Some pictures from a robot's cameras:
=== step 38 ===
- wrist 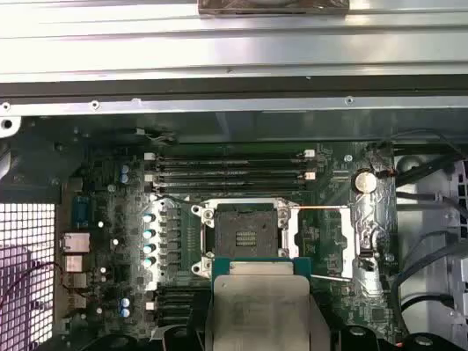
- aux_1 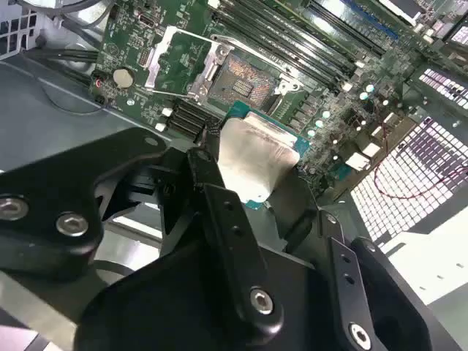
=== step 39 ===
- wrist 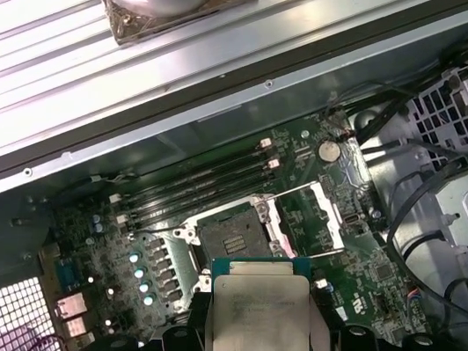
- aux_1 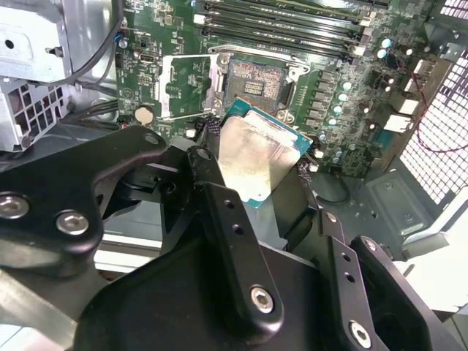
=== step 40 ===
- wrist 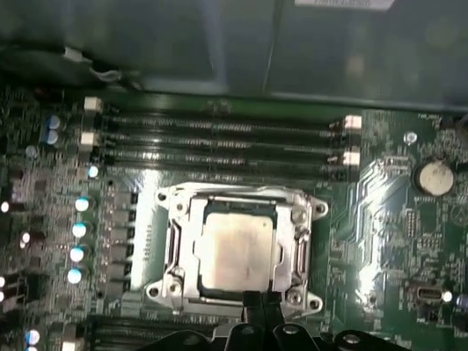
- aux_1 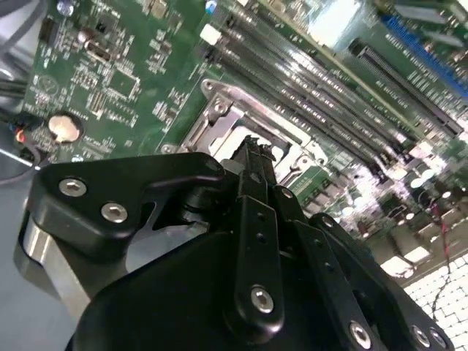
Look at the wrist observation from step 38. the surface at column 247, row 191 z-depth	331 millimetres
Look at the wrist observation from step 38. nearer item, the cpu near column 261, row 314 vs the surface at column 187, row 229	the cpu near column 261, row 314
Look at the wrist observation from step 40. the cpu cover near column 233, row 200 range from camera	205 millimetres
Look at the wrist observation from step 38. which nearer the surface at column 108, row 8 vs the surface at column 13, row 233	the surface at column 13, row 233
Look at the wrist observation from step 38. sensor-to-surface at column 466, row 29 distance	358 millimetres
